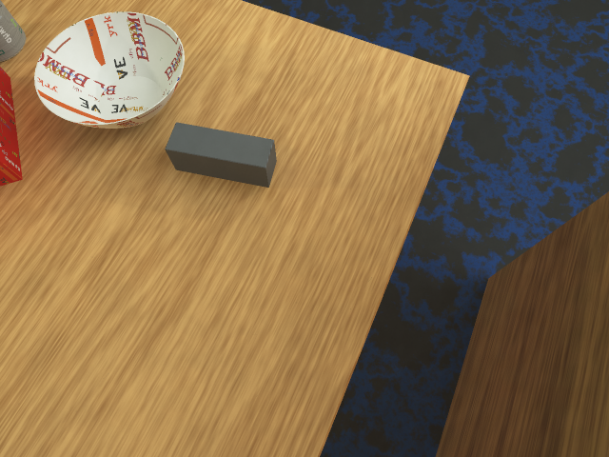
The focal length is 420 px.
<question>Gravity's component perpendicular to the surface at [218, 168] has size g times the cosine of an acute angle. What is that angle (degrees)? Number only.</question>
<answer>90</answer>
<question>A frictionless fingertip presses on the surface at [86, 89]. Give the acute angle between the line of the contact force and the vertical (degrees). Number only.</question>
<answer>50</answer>
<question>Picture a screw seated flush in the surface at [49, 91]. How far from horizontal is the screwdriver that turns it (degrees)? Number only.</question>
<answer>30</answer>
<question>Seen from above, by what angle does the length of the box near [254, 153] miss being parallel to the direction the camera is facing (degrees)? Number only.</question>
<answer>77</answer>
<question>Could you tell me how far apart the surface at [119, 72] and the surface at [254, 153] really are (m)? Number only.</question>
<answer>0.250</answer>
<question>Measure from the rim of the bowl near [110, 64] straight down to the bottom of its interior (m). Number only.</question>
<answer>0.063</answer>
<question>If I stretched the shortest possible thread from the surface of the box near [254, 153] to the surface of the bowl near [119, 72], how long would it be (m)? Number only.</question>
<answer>0.024</answer>
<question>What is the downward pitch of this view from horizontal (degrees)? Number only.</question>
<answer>67</answer>
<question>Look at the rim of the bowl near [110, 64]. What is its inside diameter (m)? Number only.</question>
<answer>0.173</answer>
